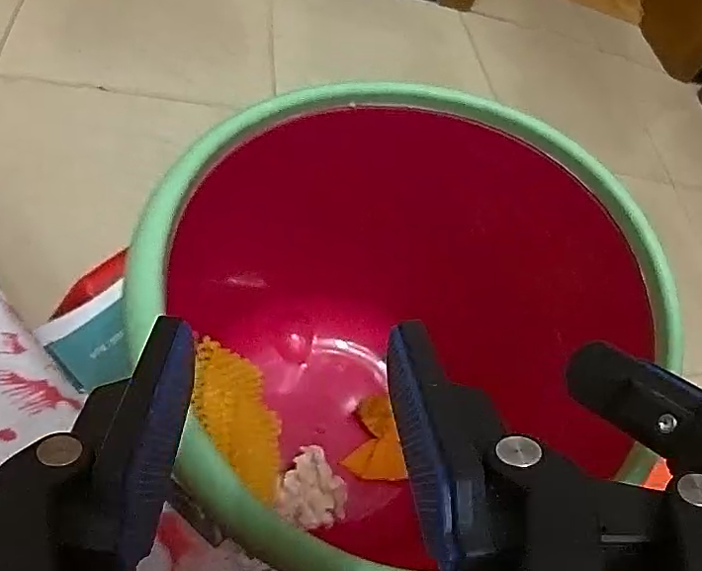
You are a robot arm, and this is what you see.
<question>The spot at pixel [632, 474] — depth? Report lengths in cm. Reply in plain English.</question>
<answer>It's about 23.3 cm away.</answer>
<question>How far away from the viewer does the spot at pixel [543, 92] sit? Report lengths in cm. Reply in plain English.</question>
<answer>I'd say 134.5 cm.</answer>
<question>Camera distance of the spot at pixel [204, 47]? Report lengths in cm. Reply in plain English.</question>
<answer>Maybe 103.4 cm.</answer>
<question>Tell me how far it is between the spot at pixel [204, 47] and the spot at pixel [165, 448]. Report lengths in cm. Reply in plain English.</question>
<answer>107.2 cm or so.</answer>
<question>From this vantage point, how far off is the spot at pixel [541, 254]? Report lengths in cm. Reply in plain English.</question>
<answer>34.4 cm.</answer>
<question>What's the camera depth reading for the spot at pixel [355, 0]? Report lengths in cm. Reply in plain English.</question>
<answer>126.5 cm, roughly.</answer>
<question>At what distance from the camera does the spot at pixel [165, 448] appear? Report lengths in cm. Reply in plain English.</question>
<answer>About 9.4 cm.</answer>
<question>Please report the distance between the lens and the spot at pixel [288, 105]. Report lengths in cm. Reply in plain English.</question>
<answer>27.9 cm, roughly.</answer>
